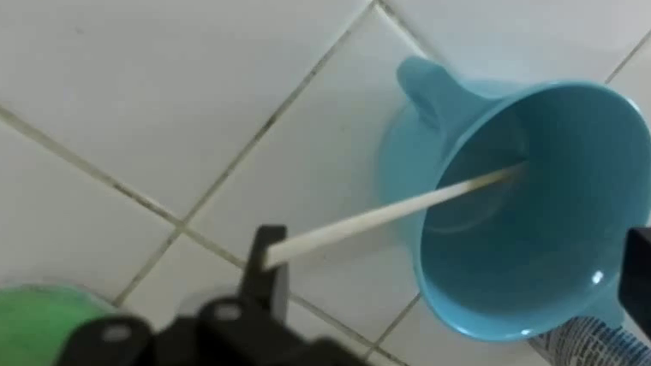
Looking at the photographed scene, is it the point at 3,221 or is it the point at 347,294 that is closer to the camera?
the point at 3,221

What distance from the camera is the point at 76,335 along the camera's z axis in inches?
4.28

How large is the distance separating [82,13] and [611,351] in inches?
9.54

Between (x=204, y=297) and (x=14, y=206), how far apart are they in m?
0.078

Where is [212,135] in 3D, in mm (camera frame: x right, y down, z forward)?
(-42, -17, 231)

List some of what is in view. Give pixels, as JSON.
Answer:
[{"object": "stick", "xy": [380, 215]}]

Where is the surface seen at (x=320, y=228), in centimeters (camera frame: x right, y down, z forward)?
(-0.2, 1.9, 25.7)

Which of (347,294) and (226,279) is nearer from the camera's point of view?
(226,279)

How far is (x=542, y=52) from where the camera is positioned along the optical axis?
0.265 m

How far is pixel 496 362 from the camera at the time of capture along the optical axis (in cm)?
33.0

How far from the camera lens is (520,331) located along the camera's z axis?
0.241 metres

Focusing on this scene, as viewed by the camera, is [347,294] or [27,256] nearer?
[27,256]

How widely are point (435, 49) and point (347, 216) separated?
78 mm

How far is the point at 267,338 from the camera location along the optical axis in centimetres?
10.5

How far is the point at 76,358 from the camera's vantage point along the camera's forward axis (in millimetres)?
102

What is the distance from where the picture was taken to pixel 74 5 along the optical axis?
7.88 inches

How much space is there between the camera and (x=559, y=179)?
26.1 cm

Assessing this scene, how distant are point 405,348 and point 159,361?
0.211 meters
